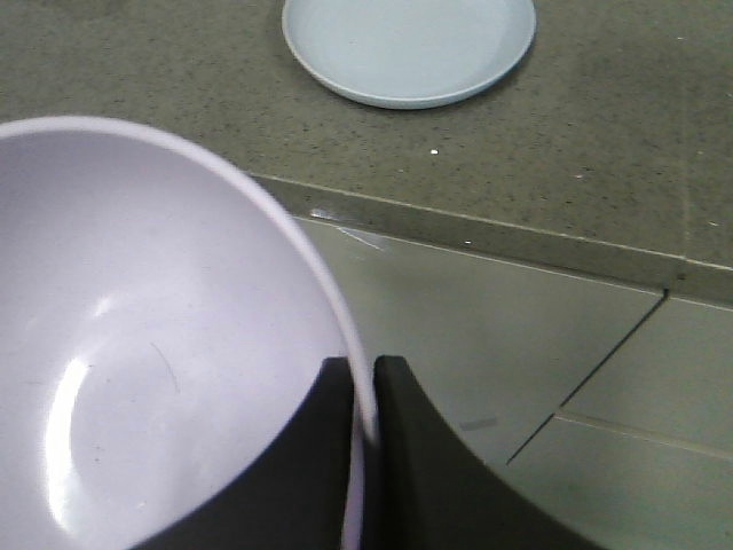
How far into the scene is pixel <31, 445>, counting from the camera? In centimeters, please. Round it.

15 centimeters

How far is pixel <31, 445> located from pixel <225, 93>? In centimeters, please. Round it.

40 centimeters

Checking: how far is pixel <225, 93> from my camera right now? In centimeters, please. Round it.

50 centimeters

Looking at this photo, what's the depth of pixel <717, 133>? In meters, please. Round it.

0.46 meters

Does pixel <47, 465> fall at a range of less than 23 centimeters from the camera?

yep

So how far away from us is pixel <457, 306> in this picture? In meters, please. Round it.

0.52 meters

